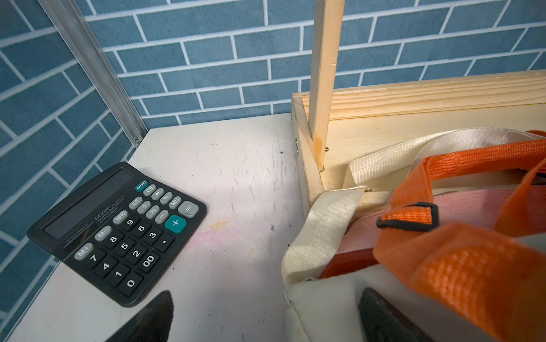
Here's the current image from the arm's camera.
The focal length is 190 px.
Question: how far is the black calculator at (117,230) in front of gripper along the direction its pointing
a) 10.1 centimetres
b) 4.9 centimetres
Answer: a) 10.1 centimetres

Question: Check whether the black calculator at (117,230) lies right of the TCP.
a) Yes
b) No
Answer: b) No

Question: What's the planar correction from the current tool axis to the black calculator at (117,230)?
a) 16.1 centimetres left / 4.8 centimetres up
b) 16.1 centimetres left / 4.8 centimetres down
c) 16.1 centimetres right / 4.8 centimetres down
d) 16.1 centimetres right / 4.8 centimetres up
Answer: b) 16.1 centimetres left / 4.8 centimetres down

